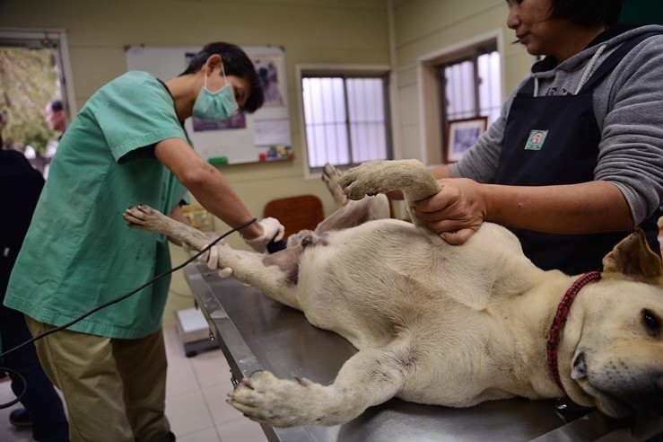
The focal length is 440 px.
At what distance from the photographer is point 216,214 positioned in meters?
1.54

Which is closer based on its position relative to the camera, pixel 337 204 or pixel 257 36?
pixel 337 204

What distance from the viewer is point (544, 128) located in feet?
3.97

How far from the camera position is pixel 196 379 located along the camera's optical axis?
314cm

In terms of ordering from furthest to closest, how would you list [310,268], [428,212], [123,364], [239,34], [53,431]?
[239,34], [53,431], [123,364], [310,268], [428,212]

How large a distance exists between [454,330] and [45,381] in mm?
2407

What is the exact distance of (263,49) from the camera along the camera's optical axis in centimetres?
433

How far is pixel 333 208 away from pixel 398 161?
12.5 feet

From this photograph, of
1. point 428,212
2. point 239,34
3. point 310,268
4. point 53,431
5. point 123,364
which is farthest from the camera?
point 239,34

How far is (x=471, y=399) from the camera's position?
3.28 ft

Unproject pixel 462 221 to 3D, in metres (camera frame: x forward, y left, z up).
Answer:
(1.09, -0.33, 0.00)

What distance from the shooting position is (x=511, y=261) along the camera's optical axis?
1134mm

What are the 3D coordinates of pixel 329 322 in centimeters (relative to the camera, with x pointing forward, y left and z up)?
(130, 1, -30)

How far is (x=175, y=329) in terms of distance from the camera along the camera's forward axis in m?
4.07

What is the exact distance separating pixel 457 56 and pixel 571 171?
140 inches

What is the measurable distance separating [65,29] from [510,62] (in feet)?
12.2

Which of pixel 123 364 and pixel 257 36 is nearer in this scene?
pixel 123 364

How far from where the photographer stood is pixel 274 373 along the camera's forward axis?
115 centimetres

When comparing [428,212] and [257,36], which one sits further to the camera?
[257,36]

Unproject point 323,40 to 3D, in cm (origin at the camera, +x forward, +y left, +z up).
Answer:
(463, 9, 191)

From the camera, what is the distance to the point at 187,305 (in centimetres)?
425

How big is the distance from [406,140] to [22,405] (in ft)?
13.8

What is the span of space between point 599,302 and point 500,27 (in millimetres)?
3306
